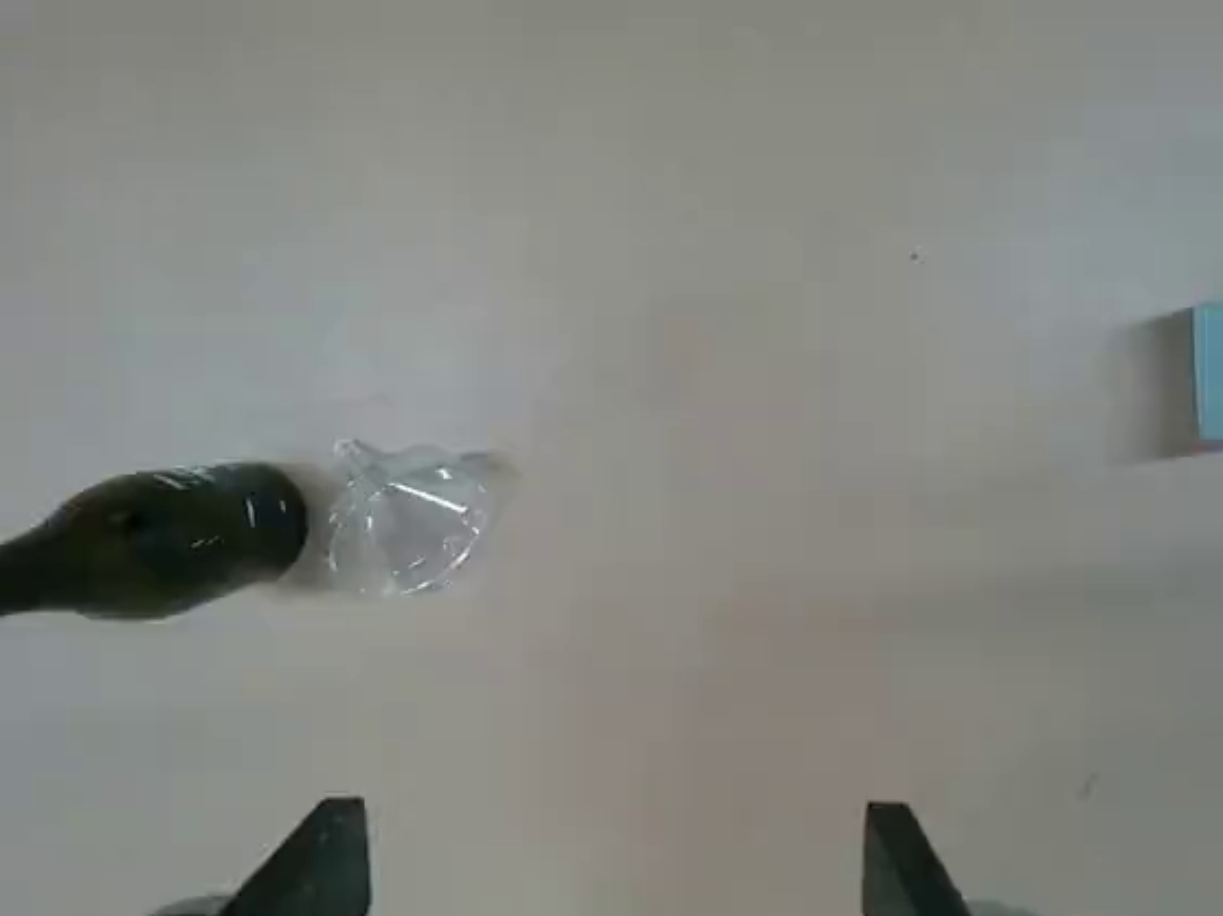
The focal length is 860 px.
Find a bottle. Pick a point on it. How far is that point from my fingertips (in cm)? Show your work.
Where the fingertips would meet: pixel (621, 815), depth ≈ 15.6 cm
Bottle: pixel (148, 543), depth ≈ 45.7 cm
Ahead = object depth - fingertip depth = 45.7 - 15.6 = 30.1 cm
Right of the fingertips ≈ -27.2 cm
Down from the fingertips ≈ -4.8 cm
Distance = √(ahead² + right² + down²) = √(30.1² + (-27.2)² + (-4.8)²) = 40.9 cm
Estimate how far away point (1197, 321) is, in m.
0.564
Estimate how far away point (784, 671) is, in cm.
61.2
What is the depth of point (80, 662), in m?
0.627
